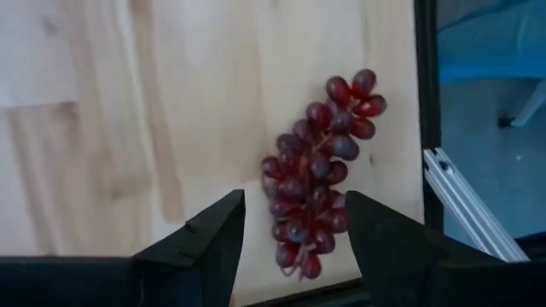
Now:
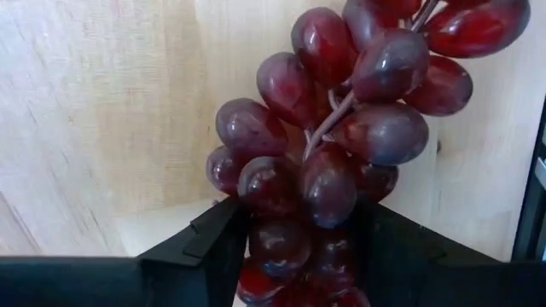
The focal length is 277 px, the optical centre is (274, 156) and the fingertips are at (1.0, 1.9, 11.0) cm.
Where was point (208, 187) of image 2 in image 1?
[263, 174]
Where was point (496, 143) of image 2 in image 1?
[398, 161]
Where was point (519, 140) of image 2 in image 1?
[412, 160]
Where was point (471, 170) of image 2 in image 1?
[389, 173]
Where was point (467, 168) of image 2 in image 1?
[387, 172]
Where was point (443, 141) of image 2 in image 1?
[373, 158]
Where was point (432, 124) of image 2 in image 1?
[362, 144]
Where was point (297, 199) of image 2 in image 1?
[308, 170]
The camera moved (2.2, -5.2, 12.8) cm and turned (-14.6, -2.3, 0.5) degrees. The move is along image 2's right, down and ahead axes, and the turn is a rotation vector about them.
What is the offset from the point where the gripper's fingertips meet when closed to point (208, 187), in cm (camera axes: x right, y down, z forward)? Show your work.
Same point in image 1: (263, 174)
Lens distortion: small
With the camera's turn undone = (263, 174) rotated by (14.6, 2.3, -0.5) degrees = (274, 103)
Parallax in y = 103 - 187 = -84 px
Pixels from centre = 103 - 156 = -53 px
Depth = (focal length · move down - pixels from centre · move ahead) / parallax = (277 · (-5.2) - (-53) · 12.8) / (-84) = (-1440.4 - (-678.4)) / (-84) = -762 / (-84) = 9.1 cm
Right of the camera = (x - centre x) · depth / focal length = (208 - 274) · 9.1 / 277 = -2.2 cm
Down from the camera = (y - centre y) · depth / focal length = (187 - 156) · 9.1 / 277 = 1.0 cm
Offset = (right, down, depth) - fingertips = (-2.2, 1.0, 9.1) - (1.0, 1.9, 11.0) = (-3.2, -0.9, -1.9) cm
Between the fingers? maybe
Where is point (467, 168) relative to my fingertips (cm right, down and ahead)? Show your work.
Same point in image 1: (387, 172)
Lens distortion: small
With the camera's turn undone = (387, 172) rotated by (14.6, 2.3, -0.5) degrees = (402, 99)
Parallax in y = 99 - 168 = -69 px
Pixels from centre = 99 - 156 = -57 px
Depth = (focal length · move down - pixels from centre · move ahead) / parallax = (277 · (-5.2) - (-57) · 12.8) / (-69) = (-1440.4 - (-729.6)) / (-69) = -710.8 / (-69) = 10.3 cm
Right of the camera = (x - centre x) · depth / focal length = (467 - 274) · 10.3 / 277 = 7.2 cm
Down from the camera = (y - centre y) · depth / focal length = (168 - 156) · 10.3 / 277 = 0.4 cm
Offset = (right, down, depth) - fingertips = (7.2, 0.4, 10.3) - (1.0, 1.9, 11.0) = (6.2, -1.5, -0.7) cm
Between the fingers? no
